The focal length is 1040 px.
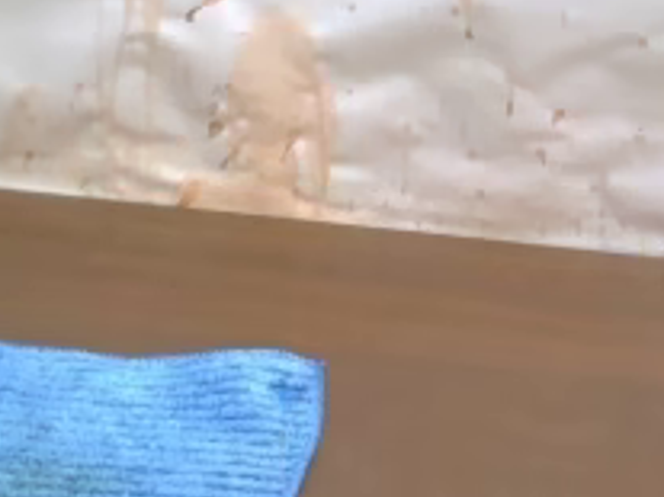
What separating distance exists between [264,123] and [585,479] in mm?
300

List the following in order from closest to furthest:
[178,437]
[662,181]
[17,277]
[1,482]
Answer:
[1,482] → [178,437] → [17,277] → [662,181]

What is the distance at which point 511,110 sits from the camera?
587 millimetres

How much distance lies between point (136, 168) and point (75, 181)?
3.8 centimetres

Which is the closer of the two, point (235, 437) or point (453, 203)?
point (235, 437)

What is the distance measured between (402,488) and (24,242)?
0.928 feet

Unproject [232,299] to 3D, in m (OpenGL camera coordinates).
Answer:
(-0.048, -0.027, -0.531)

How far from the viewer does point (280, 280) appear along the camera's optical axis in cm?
55.2

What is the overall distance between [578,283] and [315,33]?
0.653 ft

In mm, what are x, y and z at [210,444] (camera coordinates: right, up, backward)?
(-47, -77, -410)

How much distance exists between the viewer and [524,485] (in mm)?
396

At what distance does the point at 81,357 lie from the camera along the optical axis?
18.35 inches

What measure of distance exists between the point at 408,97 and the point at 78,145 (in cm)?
19.5

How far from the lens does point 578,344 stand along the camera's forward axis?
19.73 inches

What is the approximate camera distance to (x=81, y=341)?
0.48 meters

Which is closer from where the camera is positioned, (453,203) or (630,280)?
(630,280)

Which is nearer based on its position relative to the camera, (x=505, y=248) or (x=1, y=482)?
(x=1, y=482)

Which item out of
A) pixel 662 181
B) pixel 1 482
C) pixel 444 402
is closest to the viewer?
pixel 1 482

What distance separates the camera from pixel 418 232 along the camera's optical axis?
0.61 metres

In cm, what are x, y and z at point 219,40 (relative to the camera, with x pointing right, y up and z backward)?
(-5.9, 11.3, -60.0)

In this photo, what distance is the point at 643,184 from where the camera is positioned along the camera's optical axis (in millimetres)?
589

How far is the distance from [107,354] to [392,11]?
24.3 cm

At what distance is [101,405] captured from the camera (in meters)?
0.43
